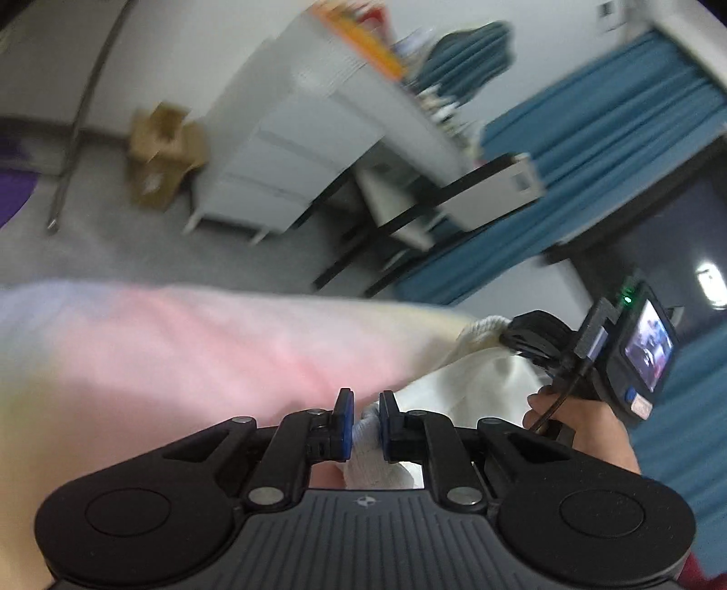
How much more depth does the point at x=438, y=105 have than the point at x=355, y=44?
[a] 4 ft
[b] 2 ft
[b]
Which one is less deep in the scene, the point at x=487, y=213 or the point at x=511, y=91?
[a] the point at x=511, y=91
[b] the point at x=487, y=213
[b]
Report the depth value at the point at x=326, y=276.
[a] 2 ft
[b] 5 ft
[c] 1 ft
[b]
From the camera, how far is the point at x=225, y=145?
[a] 2 ft
[b] 3 ft
[b]
Can you estimate how far the point at x=225, y=145 is from the point at x=326, y=276? I need it in feet. A rough figure will do.
2 ft
Say the depth of the point at x=595, y=195.
[a] 4 ft
[b] 8 ft
[c] 13 ft
[a]
